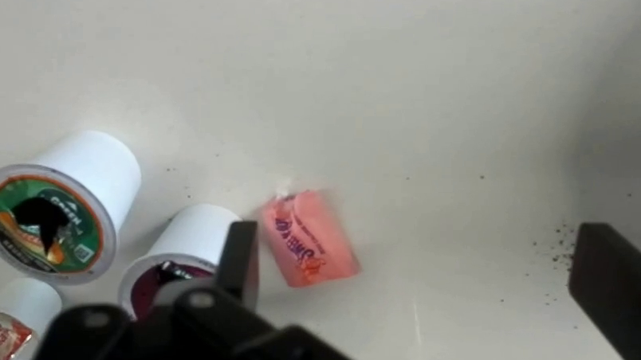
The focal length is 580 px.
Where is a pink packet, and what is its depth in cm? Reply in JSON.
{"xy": [310, 238], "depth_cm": 24.1}
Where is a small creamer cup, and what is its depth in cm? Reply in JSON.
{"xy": [9, 322], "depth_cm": 25.1}
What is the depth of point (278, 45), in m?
0.210
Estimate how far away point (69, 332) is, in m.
0.104
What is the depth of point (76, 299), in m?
0.280
